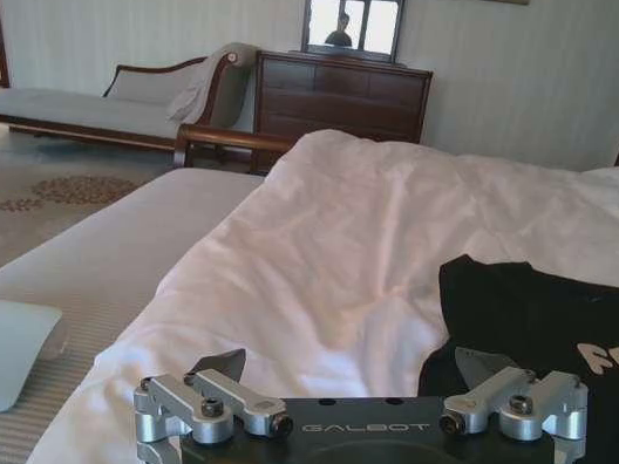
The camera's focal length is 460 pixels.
Q: Distance of the spot at pixel 307,193 from the lens? No need to be exact.
A: Approximately 0.9 m
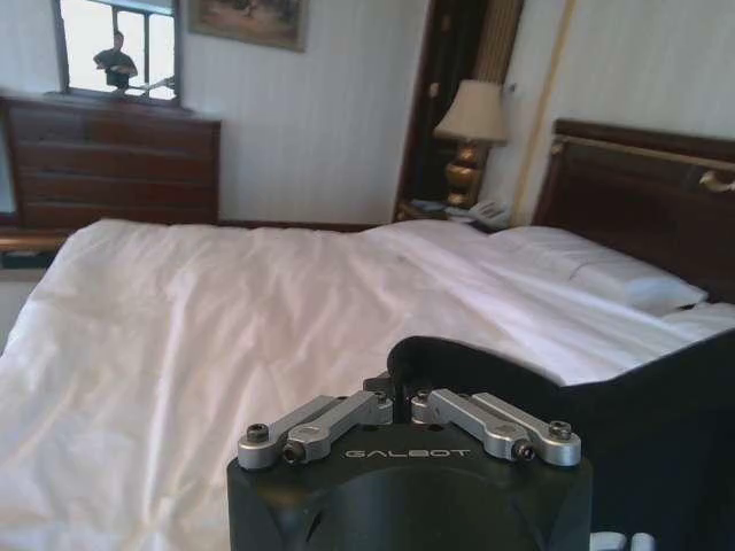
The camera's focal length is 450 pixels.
Q: Distance of the spot at pixel 455,179 from the lens? No need to be exact.
A: Approximately 2.7 m
